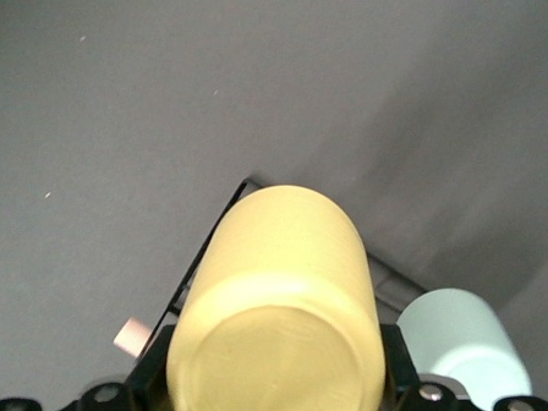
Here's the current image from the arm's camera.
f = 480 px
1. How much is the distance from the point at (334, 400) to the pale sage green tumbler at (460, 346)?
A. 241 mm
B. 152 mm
B.
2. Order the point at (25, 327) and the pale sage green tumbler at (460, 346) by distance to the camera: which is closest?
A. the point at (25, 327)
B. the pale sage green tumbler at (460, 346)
B.
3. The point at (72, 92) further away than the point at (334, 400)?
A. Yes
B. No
A.
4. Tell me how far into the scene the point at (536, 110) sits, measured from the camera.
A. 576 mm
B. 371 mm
B.
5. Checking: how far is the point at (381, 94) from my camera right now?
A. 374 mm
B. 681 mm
A.
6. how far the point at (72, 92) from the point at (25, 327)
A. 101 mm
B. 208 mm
B.
